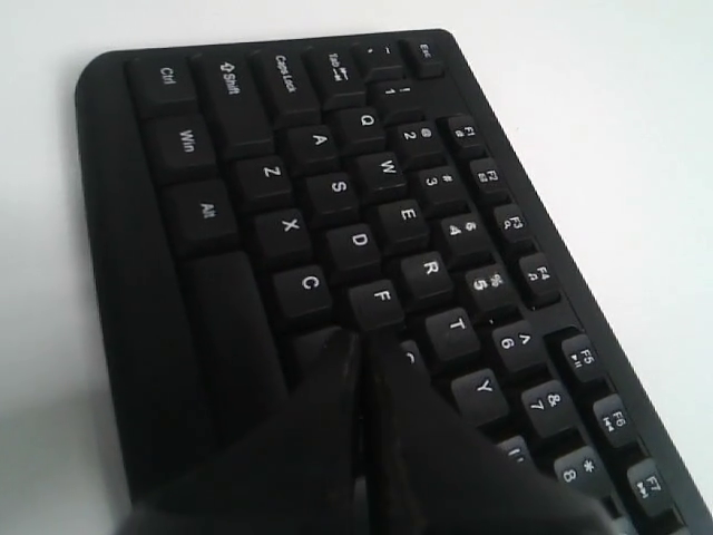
What's the depth of pixel x=119, y=397 in this frame?
A) 0.256 m
B) 0.480 m
C) 0.137 m
D) 0.073 m
C)
Looking at this photo, what's the depth of pixel x=595, y=445?
A) 0.099 m
B) 0.253 m
C) 0.062 m
D) 0.159 m
D)
Please report the distance between the lens and pixel x=183, y=220.
A) 0.153 m
B) 0.072 m
A)
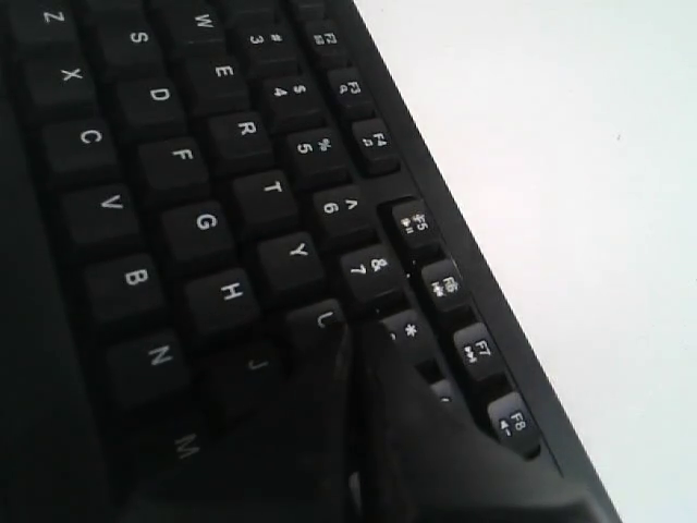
What's the depth of pixel x=109, y=157 in this frame?
A) 0.067 m
B) 0.131 m
B)
Looking at this photo, what's the depth of pixel x=89, y=156?
A) 0.129 m
B) 0.060 m
A)
Please report the distance between the lens and pixel x=639, y=254.
A) 0.102 m
B) 0.214 m
C) 0.049 m
D) 0.023 m
B)
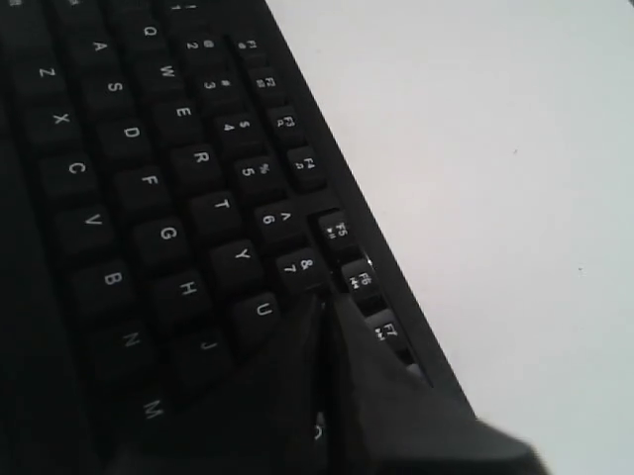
What's the depth of pixel x=486, y=240 in this frame?
A) 0.510 m
B) 0.343 m
C) 0.230 m
C)
Looking at this photo, what's the depth of pixel x=58, y=324?
A) 0.064 m
B) 0.132 m
C) 0.274 m
B)
Please report the distance between the lens and pixel x=158, y=108.
A) 0.017 m
B) 0.170 m
C) 0.079 m
D) 0.036 m
B)
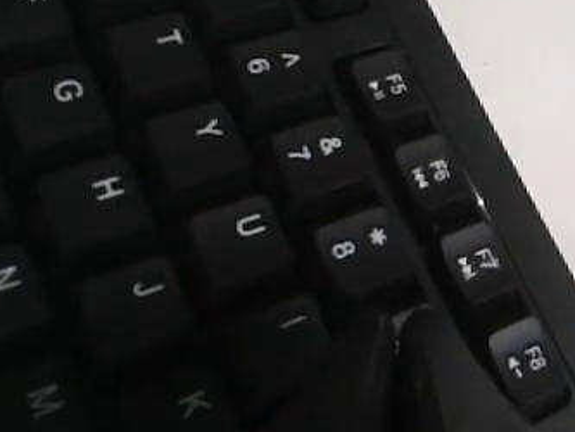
What's the depth of pixel x=406, y=303 in this frame?
A) 0.102 m
B) 0.070 m
C) 0.213 m
D) 0.147 m
D)
Looking at this photo, what's the depth of pixel x=88, y=412?
A) 0.131 m
B) 0.065 m
C) 0.266 m
D) 0.032 m
A)
Please report the distance between the lens and pixel x=228, y=225.
A) 0.095 m
B) 0.144 m
B)
